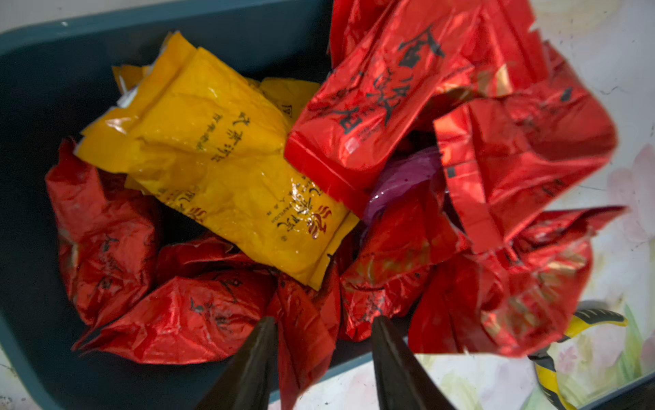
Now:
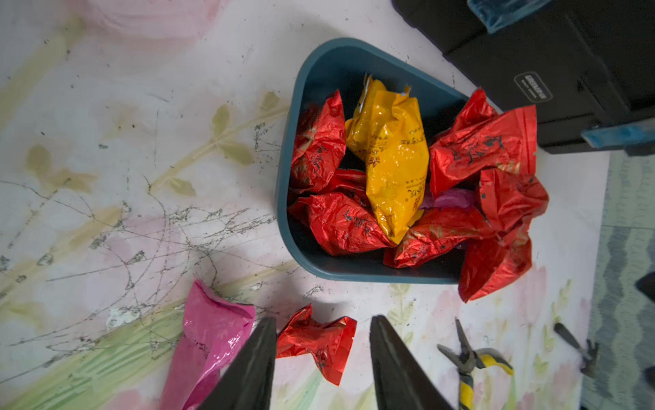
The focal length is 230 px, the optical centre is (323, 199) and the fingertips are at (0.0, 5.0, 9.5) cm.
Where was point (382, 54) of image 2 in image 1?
[80, 25]
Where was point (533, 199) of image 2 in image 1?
[572, 159]
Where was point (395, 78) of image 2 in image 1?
[157, 37]
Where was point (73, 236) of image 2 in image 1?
out of view
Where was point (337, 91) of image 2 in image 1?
[61, 147]
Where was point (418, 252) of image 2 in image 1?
[368, 312]
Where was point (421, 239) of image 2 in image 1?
[363, 287]
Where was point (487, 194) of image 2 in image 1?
[460, 167]
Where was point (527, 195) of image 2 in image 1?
[557, 148]
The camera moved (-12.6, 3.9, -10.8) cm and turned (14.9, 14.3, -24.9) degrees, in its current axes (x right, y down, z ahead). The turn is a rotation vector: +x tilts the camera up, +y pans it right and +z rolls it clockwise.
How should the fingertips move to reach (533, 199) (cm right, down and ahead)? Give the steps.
Same point in image 1: (572, 159)
Lens distortion: small
Without the rotation = (572, 159) rotated by (-14.9, -14.3, 24.9) degrees = (464, 300)
Shift in y = 300 − 199 = 101 px
Pixels from centre = 300 − 199 = 101 px
Depth = (focal length × move down − pixels from centre × move ahead) / shift = (230 × 3.9 − 101 × (-10.8)) / 101 = (897 − (-1090.8)) / 101 = 1987.8 / 101 = 19.7 cm
Right of the camera = (x − centre x) × depth / focal length = (533 − 323) × 19.7 / 230 = 18.0 cm
Down from the camera = (y − centre y) × depth / focal length = (199 − 199) × 19.7 / 230 = 0.0 cm
Offset = (right, down, depth) − fingertips = (18.0, 0.0, 19.7) − (0.0, 5.0, 9.5) = (18.0, -5.0, 10.2) cm
Between the fingers? no
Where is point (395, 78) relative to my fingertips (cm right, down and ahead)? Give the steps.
Same point in image 1: (157, 37)
Lens distortion: small
Without the rotation = (157, 37) rotated by (-14.9, -14.3, 24.9) degrees = (174, 31)
Shift in x = 174 − 395 = -221 px
Pixels from centre = 174 − 323 = -149 px
Depth = (focal length × move right − pixels from centre × move ahead) / shift = (230 × (-12.6) − (-149) × (-10.8)) / (-221) = (-2898 − 1609.2) / (-221) = -4507.2 / (-221) = 20.4 cm
Right of the camera ≈ 6.4 cm
Down from the camera ≈ -10.1 cm
Offset = (right, down, depth) − fingertips = (6.4, -10.1, 20.4) − (0.0, 5.0, 9.5) = (6.4, -15.1, 10.9) cm
Between the fingers? no
